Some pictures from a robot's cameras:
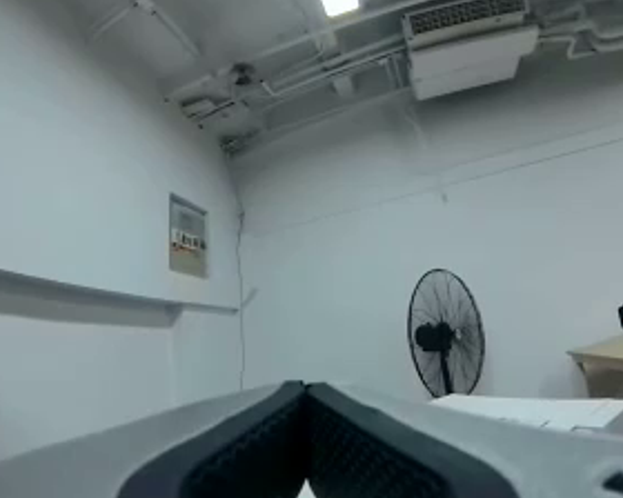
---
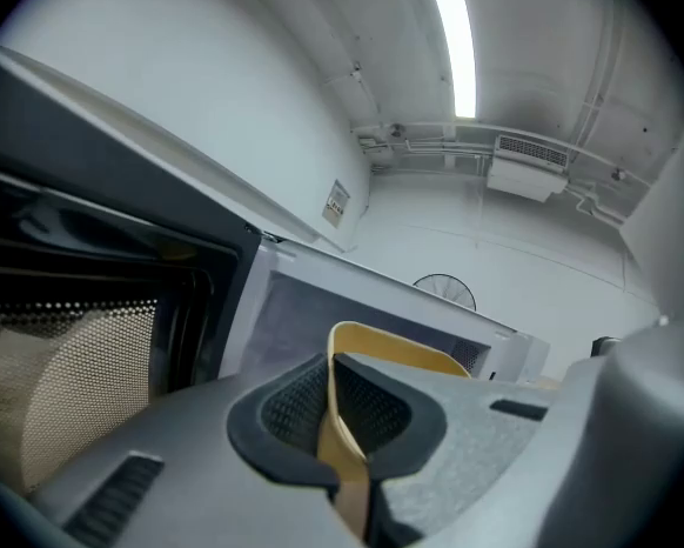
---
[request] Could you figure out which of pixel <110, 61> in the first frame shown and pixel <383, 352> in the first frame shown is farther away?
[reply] pixel <383, 352> in the first frame shown
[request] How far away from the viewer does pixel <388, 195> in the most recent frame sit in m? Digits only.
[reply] 2.88
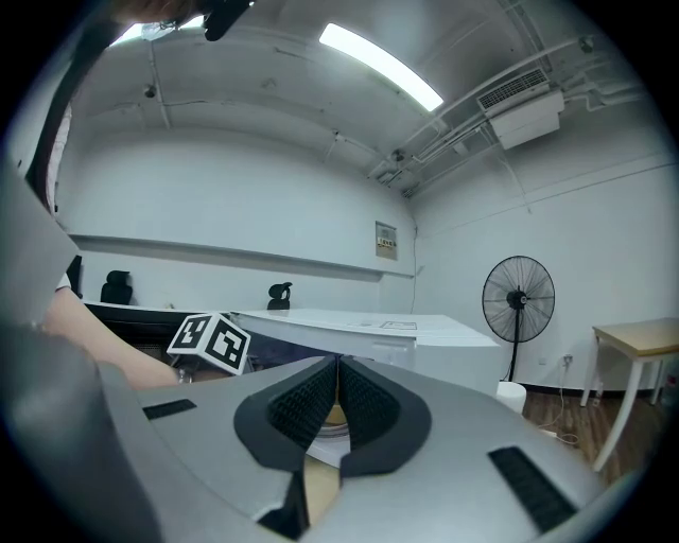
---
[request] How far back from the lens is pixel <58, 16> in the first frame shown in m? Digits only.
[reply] 1.37
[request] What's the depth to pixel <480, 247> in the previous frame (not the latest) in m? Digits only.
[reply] 2.08
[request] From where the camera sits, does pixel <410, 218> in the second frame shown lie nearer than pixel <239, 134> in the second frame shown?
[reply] No
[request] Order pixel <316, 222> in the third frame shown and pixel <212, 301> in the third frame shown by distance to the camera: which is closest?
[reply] pixel <212, 301> in the third frame shown
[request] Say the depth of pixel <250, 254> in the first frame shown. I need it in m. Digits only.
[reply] 3.08
